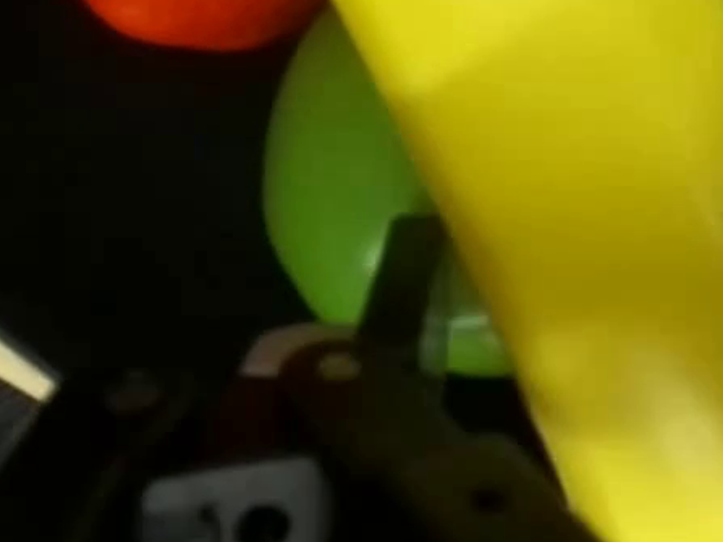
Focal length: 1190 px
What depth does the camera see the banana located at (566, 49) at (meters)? around 0.124 m
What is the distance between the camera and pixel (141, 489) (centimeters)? around 11.0 cm
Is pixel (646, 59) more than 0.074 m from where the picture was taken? yes
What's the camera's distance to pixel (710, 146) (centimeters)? around 12.6 cm
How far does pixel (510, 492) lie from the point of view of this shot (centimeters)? around 9.4 cm
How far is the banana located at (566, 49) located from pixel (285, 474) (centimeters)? around 5.3 cm
